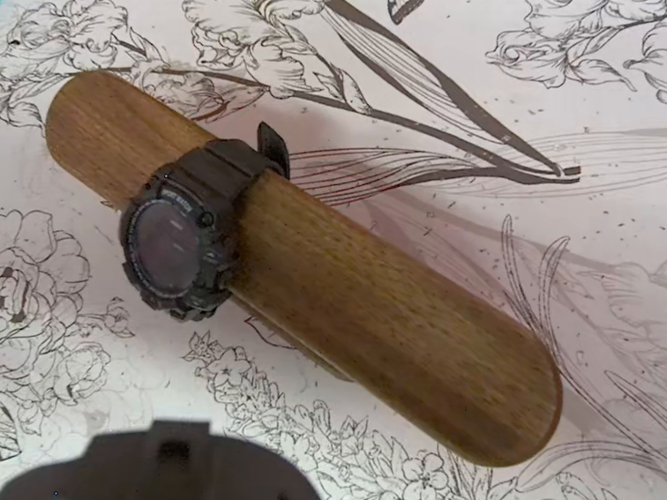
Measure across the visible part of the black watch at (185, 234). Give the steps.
Real size ≈ 7.2 cm
Edge pixels: (150, 305), (234, 139)
Apparent size = √((234 - 150)² + (305 - 139)²) = 186 px
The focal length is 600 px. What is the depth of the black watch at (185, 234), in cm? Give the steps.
Depth = focal length · real size / apparent size = 600 · 7.2 / 186 = 23.2 cm
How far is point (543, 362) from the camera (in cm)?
20.5
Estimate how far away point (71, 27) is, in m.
0.424
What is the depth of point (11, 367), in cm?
32.7
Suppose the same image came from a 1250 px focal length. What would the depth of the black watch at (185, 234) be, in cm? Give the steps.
Depth = focal length · real size / apparent size = 1250 · 7.2 / 186 = 48.4 cm
